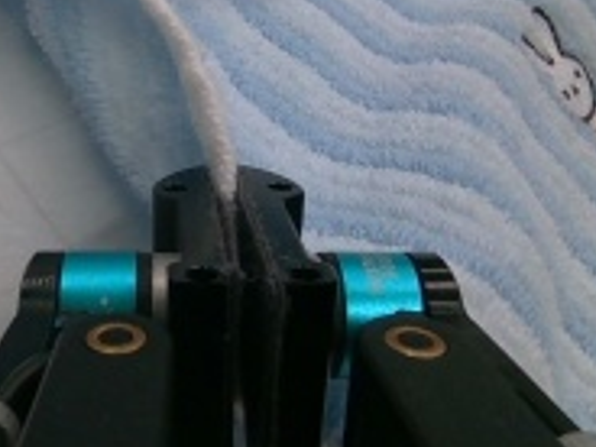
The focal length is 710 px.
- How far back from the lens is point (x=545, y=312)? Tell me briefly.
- Roughly 12.0 cm.
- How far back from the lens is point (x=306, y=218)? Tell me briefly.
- Roughly 11.4 cm.
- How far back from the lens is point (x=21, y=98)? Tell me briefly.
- Roughly 12.2 cm.
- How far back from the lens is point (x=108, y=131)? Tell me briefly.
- Roughly 10.9 cm.
